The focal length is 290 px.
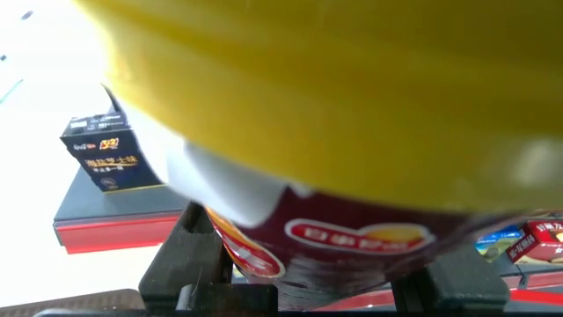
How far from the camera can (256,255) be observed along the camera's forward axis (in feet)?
0.21

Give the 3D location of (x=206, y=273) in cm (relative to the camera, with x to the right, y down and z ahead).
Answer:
(-1.9, 2.8, 7.3)

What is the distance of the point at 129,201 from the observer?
0.38 meters

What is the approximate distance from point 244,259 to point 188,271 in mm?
16

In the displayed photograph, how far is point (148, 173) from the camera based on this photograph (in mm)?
375

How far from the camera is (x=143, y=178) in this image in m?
0.38

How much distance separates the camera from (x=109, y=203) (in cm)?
37.9

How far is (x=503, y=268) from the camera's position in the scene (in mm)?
680

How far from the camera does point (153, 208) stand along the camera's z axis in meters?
0.38

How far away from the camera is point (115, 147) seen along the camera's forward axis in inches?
13.38

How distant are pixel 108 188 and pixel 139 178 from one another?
0.05 metres

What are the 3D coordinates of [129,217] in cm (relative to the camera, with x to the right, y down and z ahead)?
(-19.6, 6.9, 37.0)

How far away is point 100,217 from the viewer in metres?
0.37

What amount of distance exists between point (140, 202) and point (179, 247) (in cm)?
34.3

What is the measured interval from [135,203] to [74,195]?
0.293 feet

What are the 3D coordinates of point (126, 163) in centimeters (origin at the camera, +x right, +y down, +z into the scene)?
(-19.4, 0.0, 35.9)
